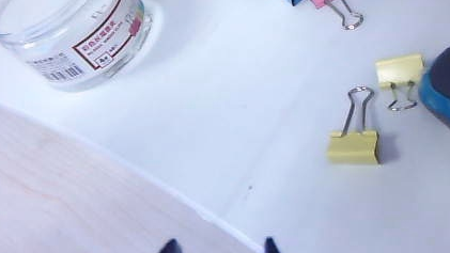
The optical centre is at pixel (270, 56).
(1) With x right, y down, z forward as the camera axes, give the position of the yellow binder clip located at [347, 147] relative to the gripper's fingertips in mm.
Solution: (49, 10, 155)
